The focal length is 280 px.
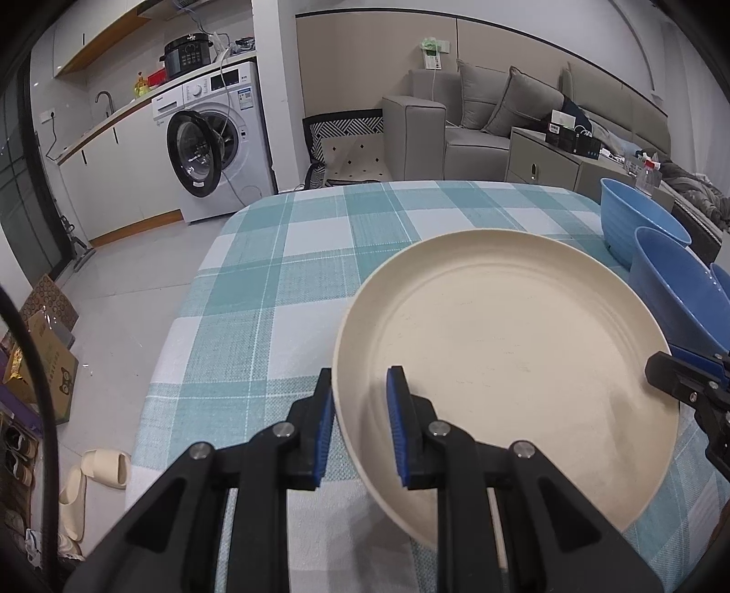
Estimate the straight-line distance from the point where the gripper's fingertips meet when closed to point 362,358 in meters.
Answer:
0.01

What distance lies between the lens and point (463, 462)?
62mm

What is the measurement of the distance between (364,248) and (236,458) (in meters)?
0.25

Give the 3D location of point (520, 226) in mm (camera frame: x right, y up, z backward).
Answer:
(210, 101, -319)

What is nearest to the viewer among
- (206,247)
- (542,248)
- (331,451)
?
(331,451)

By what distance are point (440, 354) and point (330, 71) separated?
195.2 cm

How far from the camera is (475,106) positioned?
126.4 cm

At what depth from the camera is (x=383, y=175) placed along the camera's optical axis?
1691 mm

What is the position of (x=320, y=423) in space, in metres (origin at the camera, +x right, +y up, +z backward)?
(-0.014, -0.039, -0.084)

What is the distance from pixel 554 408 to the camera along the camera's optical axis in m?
0.12

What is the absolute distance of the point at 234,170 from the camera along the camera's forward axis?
1.25 metres

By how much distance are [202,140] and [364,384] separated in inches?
57.94

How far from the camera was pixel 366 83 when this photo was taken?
141.7 centimetres

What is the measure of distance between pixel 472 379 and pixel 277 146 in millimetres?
1481

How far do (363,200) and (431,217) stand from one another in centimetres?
10.5

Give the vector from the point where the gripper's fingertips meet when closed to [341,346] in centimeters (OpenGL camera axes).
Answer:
(-1.0, 1.5, 0.2)

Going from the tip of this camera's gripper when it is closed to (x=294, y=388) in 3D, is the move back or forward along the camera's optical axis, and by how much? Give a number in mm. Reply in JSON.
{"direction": "forward", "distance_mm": 46}

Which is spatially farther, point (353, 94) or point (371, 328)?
point (353, 94)

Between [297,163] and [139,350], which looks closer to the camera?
[139,350]

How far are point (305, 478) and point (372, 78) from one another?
201.1 cm

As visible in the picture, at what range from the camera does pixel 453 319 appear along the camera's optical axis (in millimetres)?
165

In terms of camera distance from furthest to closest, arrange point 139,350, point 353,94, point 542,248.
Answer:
point 353,94 > point 139,350 > point 542,248

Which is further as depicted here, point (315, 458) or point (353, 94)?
point (353, 94)

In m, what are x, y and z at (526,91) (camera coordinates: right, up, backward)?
(0.862, 1.106, -0.955)

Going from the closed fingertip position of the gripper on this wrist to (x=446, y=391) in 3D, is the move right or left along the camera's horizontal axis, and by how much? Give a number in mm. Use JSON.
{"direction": "right", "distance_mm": 45}

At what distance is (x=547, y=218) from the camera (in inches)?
13.33

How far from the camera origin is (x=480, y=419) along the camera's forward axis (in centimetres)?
12.6
